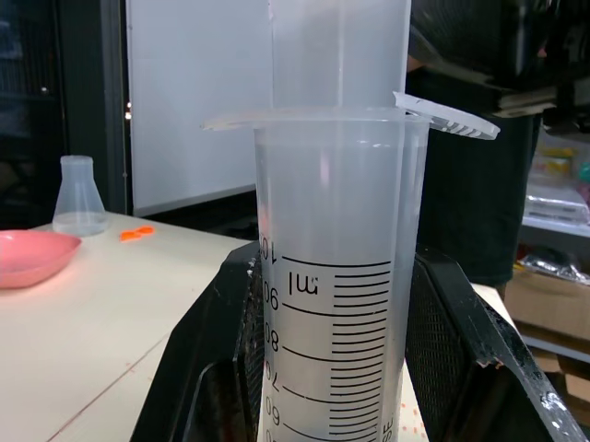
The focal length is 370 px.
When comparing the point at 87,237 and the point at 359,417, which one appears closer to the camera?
the point at 359,417

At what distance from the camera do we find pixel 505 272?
85.2cm

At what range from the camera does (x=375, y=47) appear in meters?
0.07

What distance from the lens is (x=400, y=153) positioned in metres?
0.07

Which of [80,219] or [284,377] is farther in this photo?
[80,219]

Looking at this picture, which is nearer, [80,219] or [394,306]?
[394,306]

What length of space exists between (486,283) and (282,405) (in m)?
0.89

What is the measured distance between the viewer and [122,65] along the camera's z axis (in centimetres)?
97.0

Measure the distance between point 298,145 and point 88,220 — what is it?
0.69 meters

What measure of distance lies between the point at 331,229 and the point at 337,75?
3.0 cm

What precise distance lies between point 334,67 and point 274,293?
4.8cm

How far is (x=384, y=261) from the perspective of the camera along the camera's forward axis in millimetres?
74

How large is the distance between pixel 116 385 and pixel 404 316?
12.87 inches

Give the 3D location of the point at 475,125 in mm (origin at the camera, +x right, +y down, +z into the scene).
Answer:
(39, -21, 78)

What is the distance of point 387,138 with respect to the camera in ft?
0.23

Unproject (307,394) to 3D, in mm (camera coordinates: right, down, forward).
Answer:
(3, 38, 80)

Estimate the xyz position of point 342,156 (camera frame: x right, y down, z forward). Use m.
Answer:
(0.009, -0.013, 0.068)

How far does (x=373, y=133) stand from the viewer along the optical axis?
68 millimetres

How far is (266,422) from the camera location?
3.58 inches

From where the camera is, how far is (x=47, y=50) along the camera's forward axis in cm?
96.2
